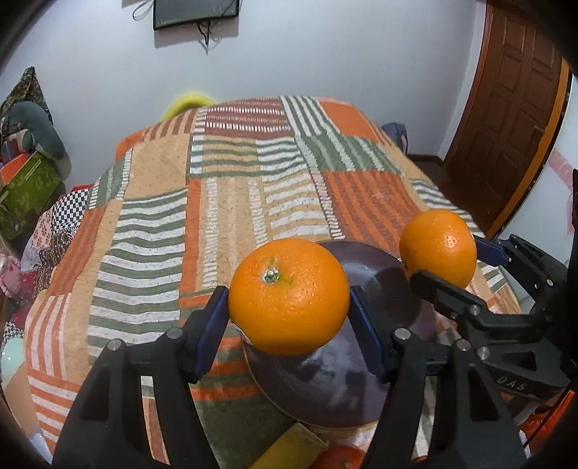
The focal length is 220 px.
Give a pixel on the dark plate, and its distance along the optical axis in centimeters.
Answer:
(325,378), 16.7 centimeters

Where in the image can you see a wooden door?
(506, 108)

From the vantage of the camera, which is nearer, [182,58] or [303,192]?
[303,192]

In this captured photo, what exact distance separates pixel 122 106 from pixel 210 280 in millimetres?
1196

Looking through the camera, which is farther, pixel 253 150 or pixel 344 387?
pixel 253 150

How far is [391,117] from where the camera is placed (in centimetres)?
134.3

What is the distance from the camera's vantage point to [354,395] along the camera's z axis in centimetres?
15.4

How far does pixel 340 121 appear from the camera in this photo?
475 millimetres

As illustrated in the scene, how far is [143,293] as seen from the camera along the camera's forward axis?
216mm

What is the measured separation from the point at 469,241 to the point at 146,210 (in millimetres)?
384

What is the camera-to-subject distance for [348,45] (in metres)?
0.889

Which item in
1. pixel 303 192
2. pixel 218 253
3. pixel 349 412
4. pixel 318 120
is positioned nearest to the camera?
pixel 349 412

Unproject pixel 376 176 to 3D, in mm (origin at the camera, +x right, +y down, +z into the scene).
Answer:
(155, -100, 367)

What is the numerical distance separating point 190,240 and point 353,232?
8.50 inches

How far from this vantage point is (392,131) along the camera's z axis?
1.194 metres

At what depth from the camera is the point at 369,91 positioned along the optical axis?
114.9cm

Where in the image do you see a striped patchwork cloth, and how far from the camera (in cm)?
(216,216), 29.9 cm

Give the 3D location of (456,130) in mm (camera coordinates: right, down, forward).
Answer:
(1536, -946, 1451)

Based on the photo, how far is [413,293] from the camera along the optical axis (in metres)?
0.207

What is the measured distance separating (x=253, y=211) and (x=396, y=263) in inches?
7.97
